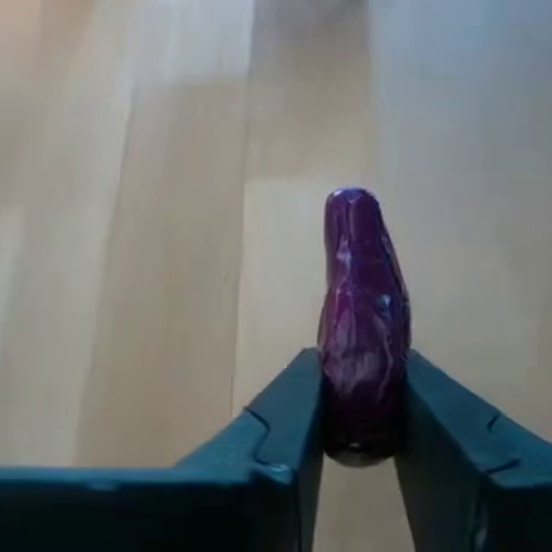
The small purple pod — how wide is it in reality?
around 1.8 cm
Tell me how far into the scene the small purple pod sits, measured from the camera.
around 9.6 cm
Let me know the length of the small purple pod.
around 5.7 cm
